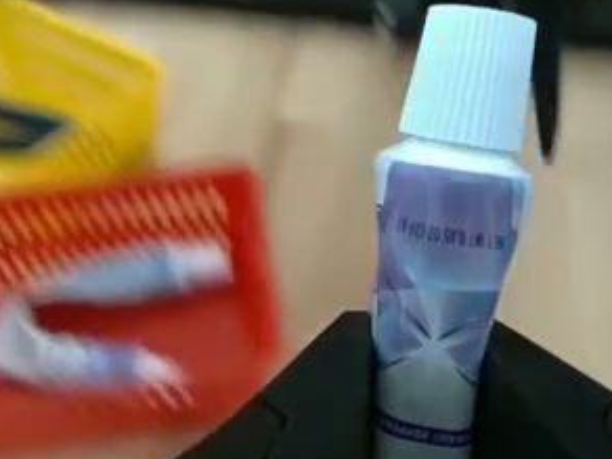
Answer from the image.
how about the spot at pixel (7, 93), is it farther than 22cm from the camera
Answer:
Yes.
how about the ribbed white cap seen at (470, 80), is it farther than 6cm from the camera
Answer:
Yes.
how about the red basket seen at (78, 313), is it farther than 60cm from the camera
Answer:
No.
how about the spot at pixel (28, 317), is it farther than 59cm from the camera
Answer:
No.
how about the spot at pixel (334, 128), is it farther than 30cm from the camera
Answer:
Yes.
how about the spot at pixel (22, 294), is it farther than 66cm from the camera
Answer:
No.
